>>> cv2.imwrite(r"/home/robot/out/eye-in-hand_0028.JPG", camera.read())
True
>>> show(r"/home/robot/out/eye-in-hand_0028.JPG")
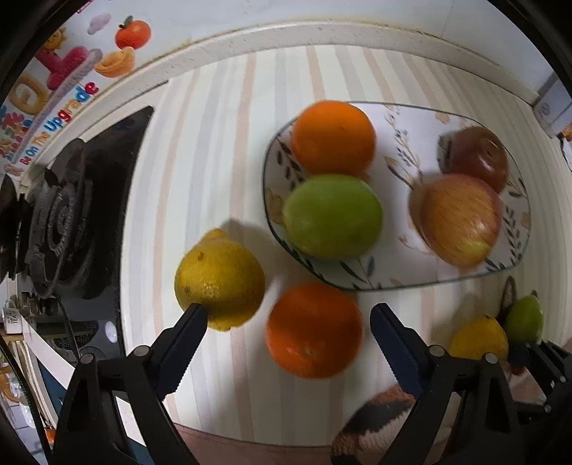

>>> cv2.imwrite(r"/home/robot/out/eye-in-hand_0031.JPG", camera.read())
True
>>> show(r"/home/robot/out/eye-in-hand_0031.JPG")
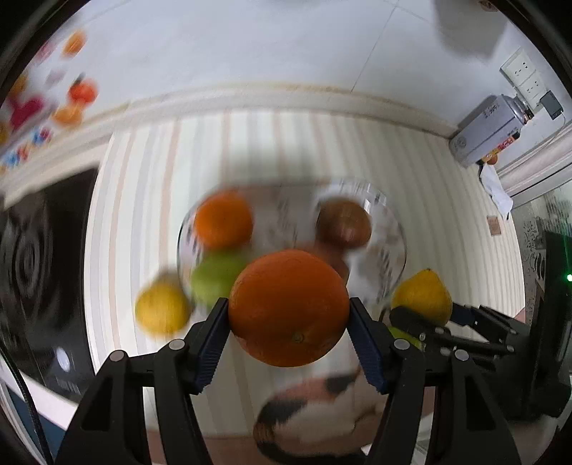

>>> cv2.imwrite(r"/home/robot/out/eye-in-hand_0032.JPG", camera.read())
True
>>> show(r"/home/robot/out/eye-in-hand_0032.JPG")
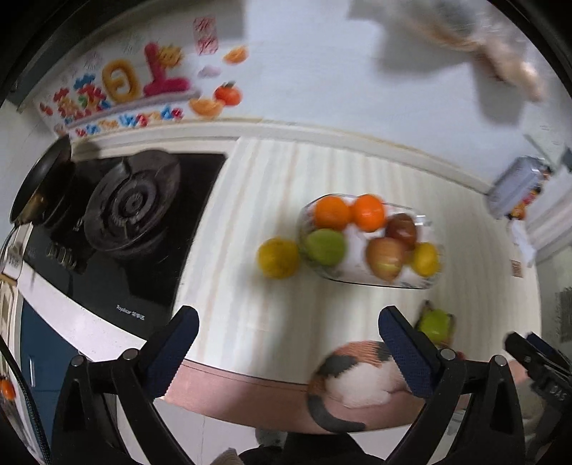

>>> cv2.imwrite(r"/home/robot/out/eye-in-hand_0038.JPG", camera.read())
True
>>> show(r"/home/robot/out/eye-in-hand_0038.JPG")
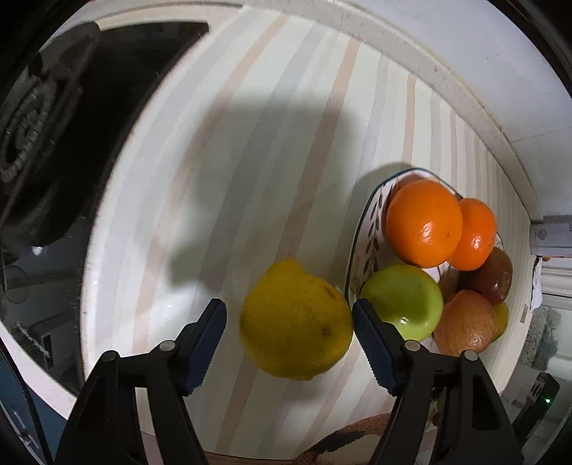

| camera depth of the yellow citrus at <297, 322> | 9 centimetres. |
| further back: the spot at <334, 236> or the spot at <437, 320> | The spot at <334, 236>. |
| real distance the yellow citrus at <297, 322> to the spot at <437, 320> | 9 centimetres. |
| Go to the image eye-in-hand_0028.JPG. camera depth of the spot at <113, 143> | 23 centimetres. |
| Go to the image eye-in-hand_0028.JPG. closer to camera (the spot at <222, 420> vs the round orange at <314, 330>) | The round orange at <314, 330>. |
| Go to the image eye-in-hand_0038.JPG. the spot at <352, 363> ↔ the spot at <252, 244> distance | 13 centimetres. |
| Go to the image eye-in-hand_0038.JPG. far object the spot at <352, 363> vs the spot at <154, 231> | The spot at <352, 363>. |
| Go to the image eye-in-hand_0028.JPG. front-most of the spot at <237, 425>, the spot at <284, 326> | The spot at <284, 326>. |
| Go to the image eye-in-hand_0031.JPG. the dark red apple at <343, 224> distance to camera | 23 centimetres. |
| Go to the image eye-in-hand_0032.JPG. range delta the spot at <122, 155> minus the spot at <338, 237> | 15 centimetres. |
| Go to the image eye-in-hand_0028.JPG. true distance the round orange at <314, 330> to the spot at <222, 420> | 15 centimetres. |
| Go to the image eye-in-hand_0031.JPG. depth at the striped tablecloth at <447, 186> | 36 centimetres. |
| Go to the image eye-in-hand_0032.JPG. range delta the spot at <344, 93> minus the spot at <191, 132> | -11 centimetres. |
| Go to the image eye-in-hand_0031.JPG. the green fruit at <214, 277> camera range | 20 centimetres. |
